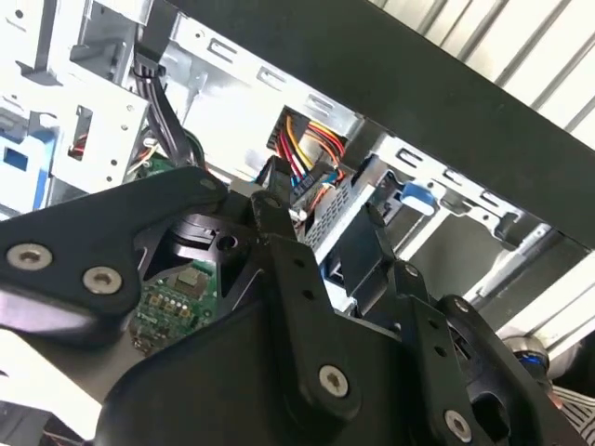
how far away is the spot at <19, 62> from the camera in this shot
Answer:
158 mm
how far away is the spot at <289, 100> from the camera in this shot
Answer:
154 mm
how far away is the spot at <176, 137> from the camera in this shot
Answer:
214 mm
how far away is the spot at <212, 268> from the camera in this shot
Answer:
396 mm
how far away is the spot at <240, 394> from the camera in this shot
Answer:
61 mm
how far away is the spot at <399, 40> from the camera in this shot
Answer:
136 mm
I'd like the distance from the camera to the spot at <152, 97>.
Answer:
195 mm
